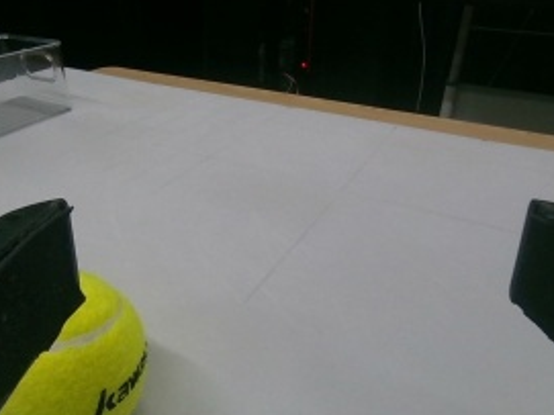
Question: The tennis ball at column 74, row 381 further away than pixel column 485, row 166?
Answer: No.

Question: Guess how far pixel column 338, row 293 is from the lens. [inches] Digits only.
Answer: 9.4

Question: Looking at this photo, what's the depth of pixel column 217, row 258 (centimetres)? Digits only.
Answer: 26.0

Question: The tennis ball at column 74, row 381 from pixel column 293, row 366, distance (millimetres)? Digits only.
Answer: 96

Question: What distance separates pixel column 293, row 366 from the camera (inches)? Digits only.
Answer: 7.8

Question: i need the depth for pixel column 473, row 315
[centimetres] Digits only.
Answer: 22.8

